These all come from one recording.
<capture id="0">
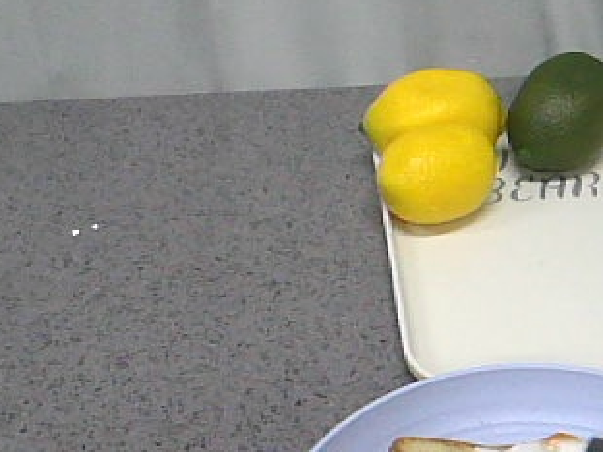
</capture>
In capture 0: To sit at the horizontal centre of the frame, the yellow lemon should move left.
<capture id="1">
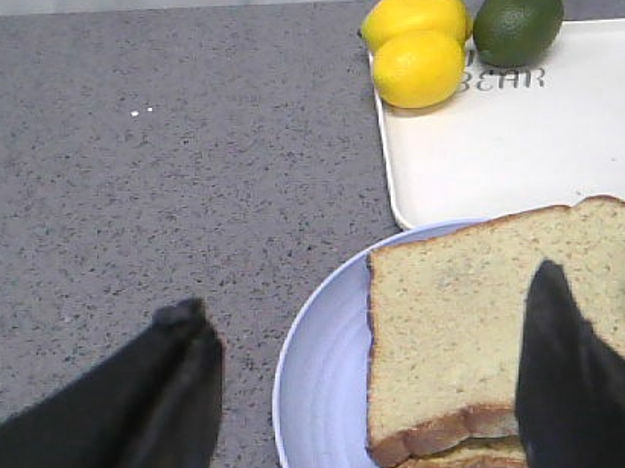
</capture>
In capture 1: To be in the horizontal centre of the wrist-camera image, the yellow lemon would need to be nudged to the left.
